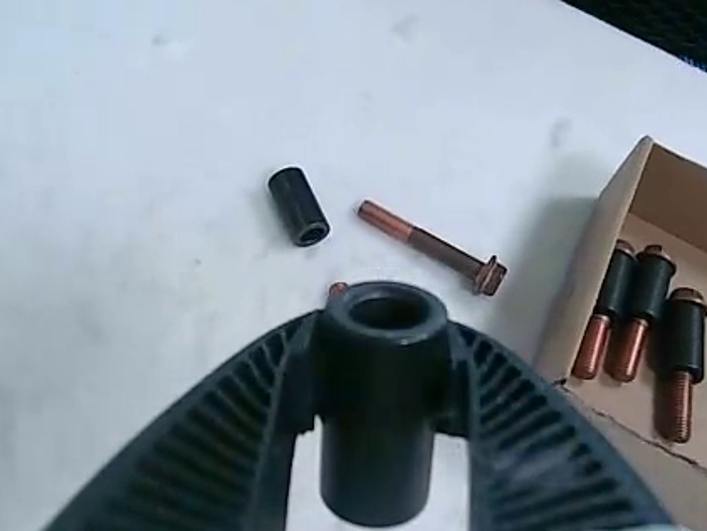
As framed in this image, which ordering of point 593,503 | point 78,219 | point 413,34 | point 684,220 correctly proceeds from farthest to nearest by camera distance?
point 413,34
point 684,220
point 78,219
point 593,503

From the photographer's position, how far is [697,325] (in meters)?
0.339

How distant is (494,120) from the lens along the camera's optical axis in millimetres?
415

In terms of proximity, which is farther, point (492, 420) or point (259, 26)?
point (259, 26)

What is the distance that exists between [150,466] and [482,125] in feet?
1.129

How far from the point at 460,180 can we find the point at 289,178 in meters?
0.093

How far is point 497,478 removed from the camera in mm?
92

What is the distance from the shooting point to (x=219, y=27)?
416 mm

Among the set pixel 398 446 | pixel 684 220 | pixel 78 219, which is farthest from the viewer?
pixel 684 220

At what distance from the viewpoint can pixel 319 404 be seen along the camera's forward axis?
5.13 inches

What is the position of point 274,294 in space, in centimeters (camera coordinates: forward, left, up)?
(33.0, 3.4, -1.2)

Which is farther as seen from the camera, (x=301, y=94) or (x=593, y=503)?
(x=301, y=94)

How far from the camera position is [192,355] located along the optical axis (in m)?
0.308

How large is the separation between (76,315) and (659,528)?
0.268 meters

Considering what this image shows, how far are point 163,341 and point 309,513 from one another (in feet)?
0.288

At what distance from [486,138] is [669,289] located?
0.123 metres

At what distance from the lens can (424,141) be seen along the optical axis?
1.299ft

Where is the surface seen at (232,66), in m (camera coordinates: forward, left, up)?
(0.402, 0.064, 0.106)

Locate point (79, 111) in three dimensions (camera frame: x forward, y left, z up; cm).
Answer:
(36.6, 12.9, 7.3)

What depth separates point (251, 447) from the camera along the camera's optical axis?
10.0 cm

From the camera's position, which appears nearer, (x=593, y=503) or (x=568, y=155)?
(x=593, y=503)

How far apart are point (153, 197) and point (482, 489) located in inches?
11.12

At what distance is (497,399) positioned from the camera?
0.355ft
